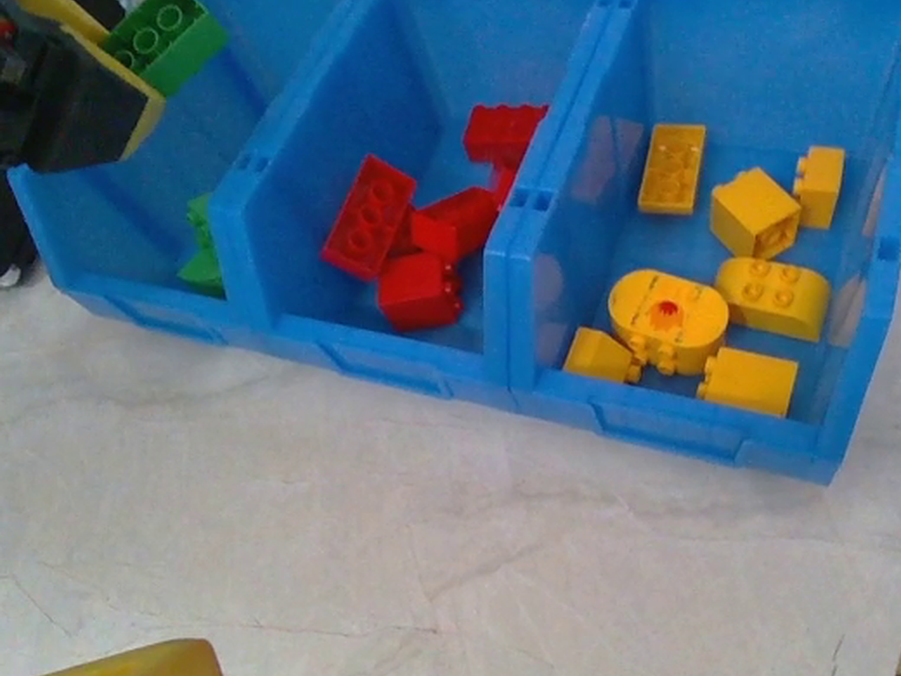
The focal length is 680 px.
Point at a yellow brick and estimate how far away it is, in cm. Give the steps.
Pixel: (771, 297)
Edges: (764, 329), (778, 263)
Span in the image = sqrt((778 - 764)^2 + (329 - 263)^2) = 67 px
Real span: about 3.7 cm
Depth = focal length * real span / span in the image = 680 * 3.7 / 67 = 37.6 cm
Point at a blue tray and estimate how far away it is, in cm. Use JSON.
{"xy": [321, 85], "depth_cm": 36.5}
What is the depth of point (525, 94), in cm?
44.9
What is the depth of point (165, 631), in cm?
36.2
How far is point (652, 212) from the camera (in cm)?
42.0
